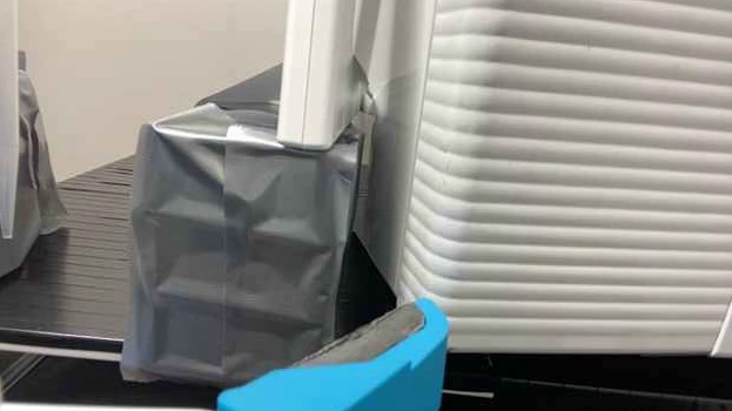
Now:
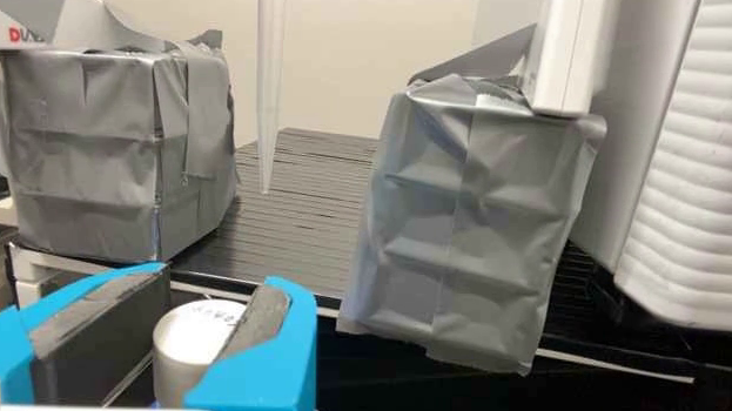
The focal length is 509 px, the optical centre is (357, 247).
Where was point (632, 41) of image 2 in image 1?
[401, 69]
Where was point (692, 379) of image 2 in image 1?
[492, 394]
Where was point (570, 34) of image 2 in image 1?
[303, 66]
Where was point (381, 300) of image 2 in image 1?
[163, 344]
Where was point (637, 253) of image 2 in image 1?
[407, 279]
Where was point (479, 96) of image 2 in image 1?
[231, 128]
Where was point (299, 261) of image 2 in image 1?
[106, 301]
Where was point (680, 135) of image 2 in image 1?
[425, 164]
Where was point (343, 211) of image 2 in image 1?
hidden
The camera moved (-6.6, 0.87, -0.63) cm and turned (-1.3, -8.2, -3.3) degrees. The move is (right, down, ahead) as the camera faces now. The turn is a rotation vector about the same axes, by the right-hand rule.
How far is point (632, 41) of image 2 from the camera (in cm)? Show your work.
Match in image 1: (401, 69)
Lens distortion: small
Corrected for the turn = (401, 69) rotated by (1.3, 8.2, 3.3) degrees = (487, 56)
Shift in x = 487 - 632 = -145 px
Pixels from centre = 487 - 357 = 130 px
Depth = (focal length * move right - pixels from centre * move ahead) / shift = (509 * (-6.6) - 130 * (-0.63)) / (-145) = (-3359.4 - (-81.9)) / (-145) = -3277.5 / (-145) = 22.6 cm
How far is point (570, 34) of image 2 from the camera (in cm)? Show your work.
Match in image 1: (303, 66)
Lens distortion: small
Corrected for the turn = (303, 66) rotated by (1.3, 8.2, 3.3) degrees = (387, 53)
Shift in x = 387 - 570 = -183 px
Pixels from centre = 387 - 357 = 30 px
Depth = (focal length * move right - pixels from centre * move ahead) / shift = (509 * (-6.6) - 30 * (-0.63)) / (-183) = (-3359.4 - (-18.9)) / (-183) = -3340.5 / (-183) = 18.3 cm
